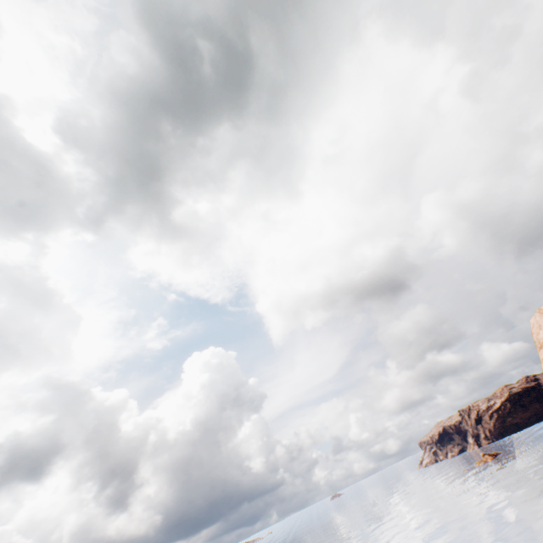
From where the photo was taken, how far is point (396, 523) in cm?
6550

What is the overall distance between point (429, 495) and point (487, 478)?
782 inches

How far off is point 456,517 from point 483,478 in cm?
2514

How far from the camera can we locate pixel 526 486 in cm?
4691

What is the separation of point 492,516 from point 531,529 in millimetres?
11790

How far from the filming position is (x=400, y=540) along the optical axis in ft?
169

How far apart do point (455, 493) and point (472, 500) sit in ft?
47.9

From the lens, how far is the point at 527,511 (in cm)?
3769

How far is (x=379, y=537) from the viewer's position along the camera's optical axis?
198 ft

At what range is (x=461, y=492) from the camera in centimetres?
6344

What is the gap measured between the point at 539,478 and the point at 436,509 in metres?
23.1

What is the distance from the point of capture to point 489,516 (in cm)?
4241

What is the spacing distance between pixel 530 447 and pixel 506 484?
32.0 m

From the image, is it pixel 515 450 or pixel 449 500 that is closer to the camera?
pixel 449 500

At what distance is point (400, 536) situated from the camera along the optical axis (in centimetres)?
5406

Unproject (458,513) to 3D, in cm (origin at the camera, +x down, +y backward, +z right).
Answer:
(4492, -5034, 3469)

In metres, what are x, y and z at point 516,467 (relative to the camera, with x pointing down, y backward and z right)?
(44.57, -61.88, 55.78)

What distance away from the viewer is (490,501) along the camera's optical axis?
159 ft

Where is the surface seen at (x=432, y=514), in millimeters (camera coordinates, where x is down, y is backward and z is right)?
(51872, -57938, 34310)
